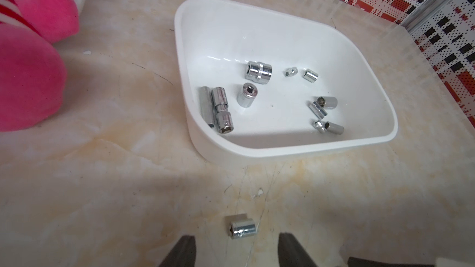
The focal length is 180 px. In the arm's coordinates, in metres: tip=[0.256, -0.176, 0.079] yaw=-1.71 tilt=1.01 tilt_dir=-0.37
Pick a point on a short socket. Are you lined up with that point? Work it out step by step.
Short socket: at (258, 72)
Where the gripper would land if lowered straight down: (207, 244)
Offset right in the picture ≈ 0.047 m
Offset up in the picture ≈ 0.178 m
Picture right, in the arm's axes = (cos(yaw), sin(yaw)) = (cos(-1.71), sin(-1.71)) = (-0.139, -0.990)
Picture up, in the arm's axes = (-sin(yaw), cos(yaw)) = (0.990, -0.139)
Move = offset right * picture right + offset up * picture up = 0.047 * (-0.139, -0.990) + 0.178 * (0.990, -0.139) = (0.170, -0.071) m
New position = tip + move = (0.256, -0.176) + (0.170, -0.071) = (0.426, -0.247) m
Distance to move = sqrt(0.170^2 + (-0.071)^2) = 0.184 m
Lined up (within 0.02 m)? 0.184 >= 0.02, so no
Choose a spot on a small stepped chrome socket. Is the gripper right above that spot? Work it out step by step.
Small stepped chrome socket: at (223, 117)
Where the gripper would land if lowered straight down: (207, 244)
Offset right in the picture ≈ 0.006 m
Offset up in the picture ≈ 0.110 m
Picture right, in the arm's axes = (cos(yaw), sin(yaw)) = (cos(-1.71), sin(-1.71)) = (-0.139, -0.990)
Picture up, in the arm's axes = (-sin(yaw), cos(yaw)) = (0.990, -0.139)
Move = offset right * picture right + offset up * picture up = 0.006 * (-0.139, -0.990) + 0.110 * (0.990, -0.139) = (0.108, -0.021) m
New position = tip + move = (0.256, -0.176) + (0.108, -0.021) = (0.364, -0.197) m
Distance to move = sqrt(0.108^2 + (-0.021)^2) = 0.110 m
Lined up (within 0.02 m)? 0.110 >= 0.02, so no
